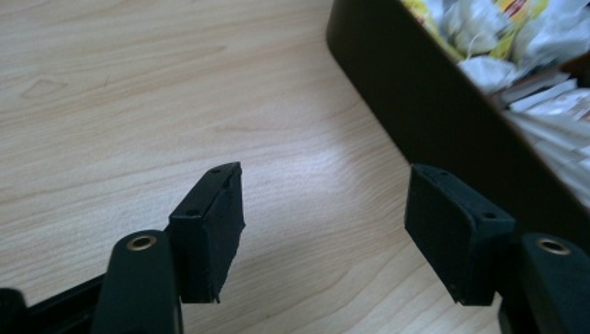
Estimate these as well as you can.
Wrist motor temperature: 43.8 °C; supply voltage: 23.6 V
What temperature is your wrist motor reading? My wrist motor is reading 43.8 °C.
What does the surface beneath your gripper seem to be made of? It seems to be made of light-coloured wood or a wood-look laminate.
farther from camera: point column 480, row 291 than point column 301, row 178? No.
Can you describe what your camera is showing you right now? I'm looking down at a pale wood-grain surface, with the two dark jaws of my gripper held open at the bottom of the view. On the right is a dark-sided container filled with a jumble of things, including crinkled clear plastic and some yellow packaging.
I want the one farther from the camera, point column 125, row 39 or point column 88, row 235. point column 125, row 39
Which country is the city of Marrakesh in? Marrakesh is in Morocco.
